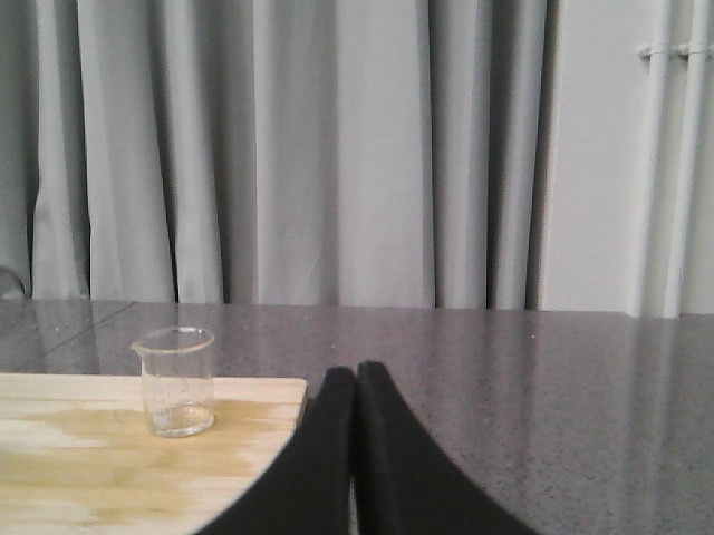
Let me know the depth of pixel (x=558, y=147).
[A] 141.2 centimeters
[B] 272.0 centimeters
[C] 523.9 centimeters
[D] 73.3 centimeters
[D] 73.3 centimeters
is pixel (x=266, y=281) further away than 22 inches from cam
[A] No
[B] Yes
[B] Yes
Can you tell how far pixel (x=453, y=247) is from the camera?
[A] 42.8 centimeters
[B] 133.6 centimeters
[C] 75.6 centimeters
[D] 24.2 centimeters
[C] 75.6 centimeters
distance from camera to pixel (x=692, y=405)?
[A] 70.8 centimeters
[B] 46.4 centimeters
[B] 46.4 centimeters
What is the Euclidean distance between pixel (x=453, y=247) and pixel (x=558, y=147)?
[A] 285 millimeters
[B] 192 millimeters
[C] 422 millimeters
[B] 192 millimeters
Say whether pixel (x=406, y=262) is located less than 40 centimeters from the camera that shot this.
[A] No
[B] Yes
[A] No
